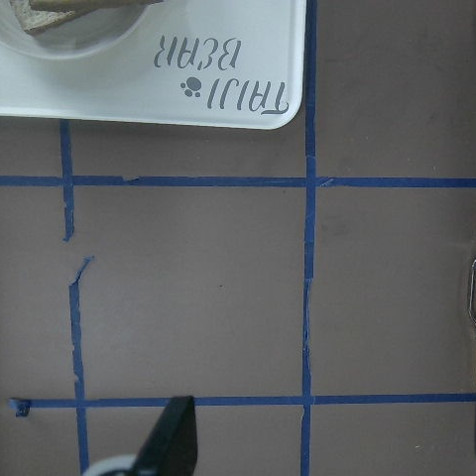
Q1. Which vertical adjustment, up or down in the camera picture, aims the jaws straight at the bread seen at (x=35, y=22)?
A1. up

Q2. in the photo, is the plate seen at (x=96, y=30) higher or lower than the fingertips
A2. higher

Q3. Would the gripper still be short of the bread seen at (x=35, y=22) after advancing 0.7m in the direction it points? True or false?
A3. false

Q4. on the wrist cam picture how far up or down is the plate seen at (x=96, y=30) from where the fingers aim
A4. up: 0.223m

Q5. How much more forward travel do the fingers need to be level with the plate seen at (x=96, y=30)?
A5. 0.301m

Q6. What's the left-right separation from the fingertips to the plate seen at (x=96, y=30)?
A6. left: 0.204m

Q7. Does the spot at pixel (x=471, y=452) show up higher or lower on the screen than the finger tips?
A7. lower

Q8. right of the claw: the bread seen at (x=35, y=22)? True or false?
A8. false

